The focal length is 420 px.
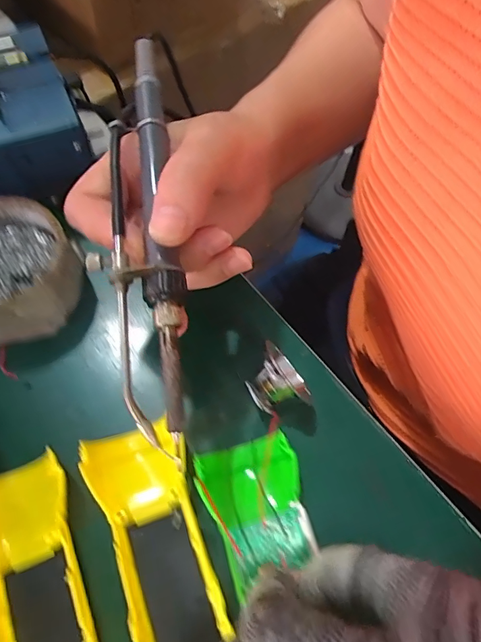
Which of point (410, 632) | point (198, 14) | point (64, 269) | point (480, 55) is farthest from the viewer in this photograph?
point (198, 14)

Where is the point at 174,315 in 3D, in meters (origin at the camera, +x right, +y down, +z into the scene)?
(-0.028, -0.002, 0.180)

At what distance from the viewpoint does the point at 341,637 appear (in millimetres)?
129

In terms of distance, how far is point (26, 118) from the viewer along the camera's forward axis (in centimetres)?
27.2

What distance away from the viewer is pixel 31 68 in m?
0.281

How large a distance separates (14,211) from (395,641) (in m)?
0.302

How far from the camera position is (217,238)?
20.1cm

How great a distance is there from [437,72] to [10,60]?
0.263 meters

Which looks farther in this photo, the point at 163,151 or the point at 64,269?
the point at 64,269

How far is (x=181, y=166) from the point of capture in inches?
7.08

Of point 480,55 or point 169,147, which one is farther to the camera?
point 169,147

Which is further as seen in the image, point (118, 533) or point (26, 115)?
point (26, 115)

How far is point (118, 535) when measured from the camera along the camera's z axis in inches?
8.16

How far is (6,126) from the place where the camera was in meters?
0.268

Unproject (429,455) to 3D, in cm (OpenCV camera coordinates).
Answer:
(13.2, 9.4, 29.2)

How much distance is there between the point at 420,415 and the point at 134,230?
21.9 cm

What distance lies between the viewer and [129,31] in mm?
511

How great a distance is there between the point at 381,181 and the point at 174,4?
1.456 ft

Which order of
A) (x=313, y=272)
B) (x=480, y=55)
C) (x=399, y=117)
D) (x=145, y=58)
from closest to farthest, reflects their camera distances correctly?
(x=480, y=55) < (x=399, y=117) < (x=145, y=58) < (x=313, y=272)

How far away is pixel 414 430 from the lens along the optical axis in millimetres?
292

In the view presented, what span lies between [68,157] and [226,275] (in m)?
0.166

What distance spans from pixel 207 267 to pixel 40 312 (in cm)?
11.9

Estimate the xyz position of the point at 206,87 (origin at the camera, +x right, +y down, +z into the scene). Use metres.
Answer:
(-0.049, -0.339, 0.607)
